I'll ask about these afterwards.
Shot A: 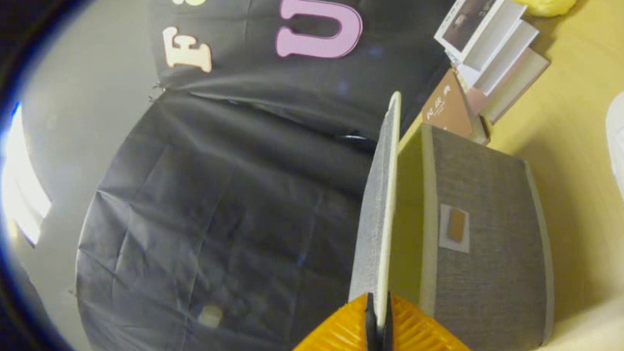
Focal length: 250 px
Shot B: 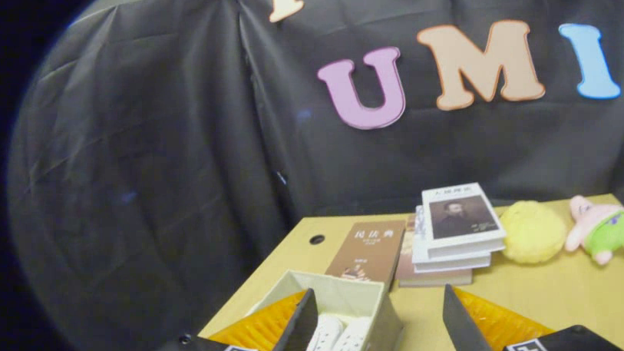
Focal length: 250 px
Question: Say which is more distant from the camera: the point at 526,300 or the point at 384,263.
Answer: point at 384,263

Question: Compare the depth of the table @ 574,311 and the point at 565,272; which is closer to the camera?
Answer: table @ 574,311

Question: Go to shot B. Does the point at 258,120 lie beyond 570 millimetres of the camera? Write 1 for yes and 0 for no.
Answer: 1

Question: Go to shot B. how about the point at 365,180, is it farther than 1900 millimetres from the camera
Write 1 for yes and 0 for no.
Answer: 0

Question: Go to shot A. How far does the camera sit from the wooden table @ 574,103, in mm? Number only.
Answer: 173

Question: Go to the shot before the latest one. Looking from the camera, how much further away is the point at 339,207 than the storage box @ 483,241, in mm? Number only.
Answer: 781

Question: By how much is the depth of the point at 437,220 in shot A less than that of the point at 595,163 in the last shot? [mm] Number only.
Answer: 236

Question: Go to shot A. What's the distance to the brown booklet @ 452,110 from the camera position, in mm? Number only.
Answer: 453

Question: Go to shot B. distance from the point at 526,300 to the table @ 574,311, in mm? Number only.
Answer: 117

